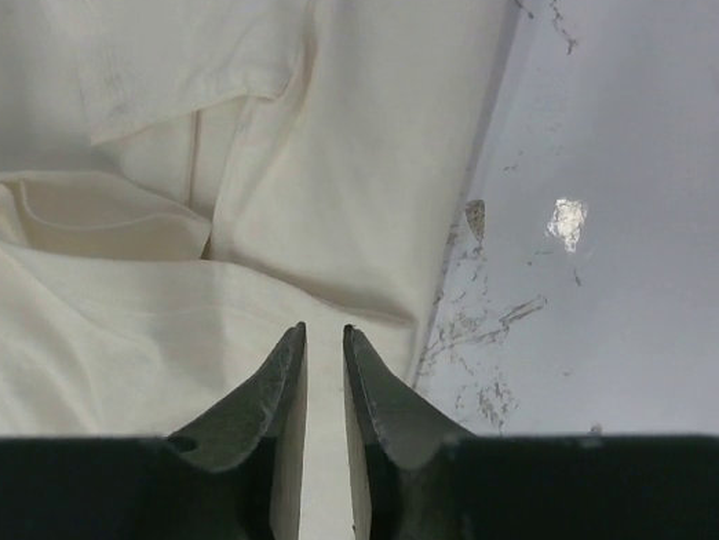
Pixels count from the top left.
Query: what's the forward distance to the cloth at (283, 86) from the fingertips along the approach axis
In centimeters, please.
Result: 10.1 cm in the pointing direction.
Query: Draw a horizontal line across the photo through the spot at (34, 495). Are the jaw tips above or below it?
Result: In the photo, the jaw tips are above the spot at (34, 495).
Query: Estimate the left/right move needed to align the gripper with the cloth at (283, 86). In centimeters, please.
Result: That's 1.5 cm left.
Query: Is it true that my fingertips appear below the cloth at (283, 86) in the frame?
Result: Yes.
